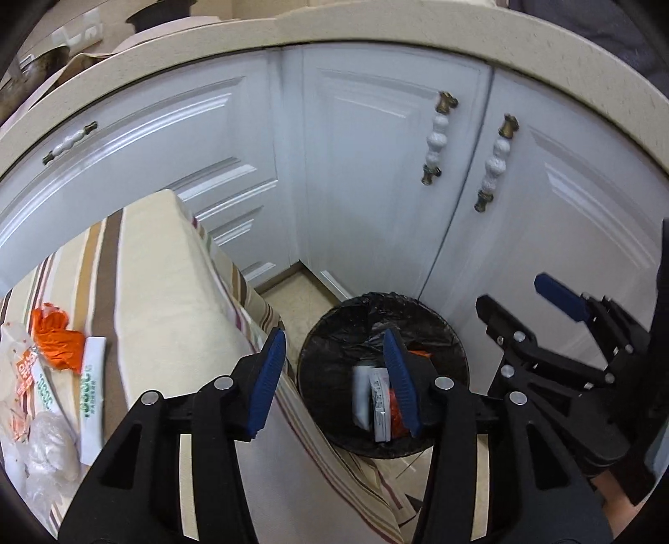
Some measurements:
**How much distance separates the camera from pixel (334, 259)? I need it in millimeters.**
649 millimeters

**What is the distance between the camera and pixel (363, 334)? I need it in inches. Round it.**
18 inches

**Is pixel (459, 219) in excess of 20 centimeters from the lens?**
yes

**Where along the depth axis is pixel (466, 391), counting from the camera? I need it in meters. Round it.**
0.07 meters

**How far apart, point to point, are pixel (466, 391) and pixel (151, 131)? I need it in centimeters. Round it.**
51 centimeters

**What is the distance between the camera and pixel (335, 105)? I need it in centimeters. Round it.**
36 centimeters

